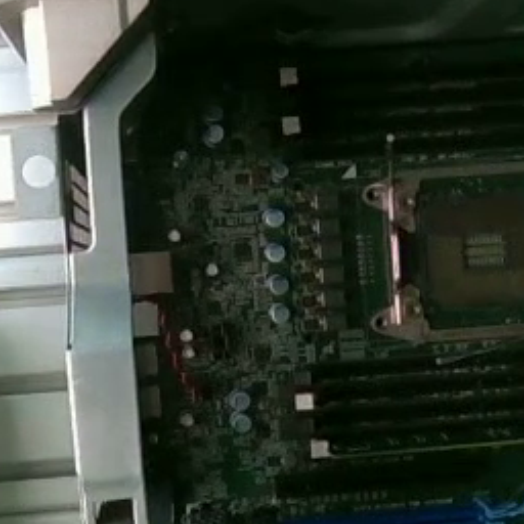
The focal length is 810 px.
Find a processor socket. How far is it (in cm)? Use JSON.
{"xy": [479, 234], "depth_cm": 35.1}
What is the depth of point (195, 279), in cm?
35.1
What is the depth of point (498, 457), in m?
0.356
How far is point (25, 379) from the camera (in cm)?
37.2
